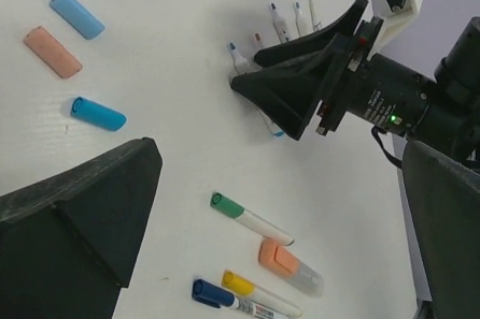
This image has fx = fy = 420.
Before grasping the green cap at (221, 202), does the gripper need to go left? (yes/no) yes
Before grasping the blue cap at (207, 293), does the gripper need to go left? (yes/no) yes
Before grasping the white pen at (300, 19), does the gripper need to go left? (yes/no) no
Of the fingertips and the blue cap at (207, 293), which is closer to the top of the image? the fingertips
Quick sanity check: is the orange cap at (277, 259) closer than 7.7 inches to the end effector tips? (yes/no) no
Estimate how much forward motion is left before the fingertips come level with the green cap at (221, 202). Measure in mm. 66 millimeters
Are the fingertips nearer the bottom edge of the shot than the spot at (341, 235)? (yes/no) no
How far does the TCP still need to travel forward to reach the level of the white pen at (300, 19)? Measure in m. 0.325 meters
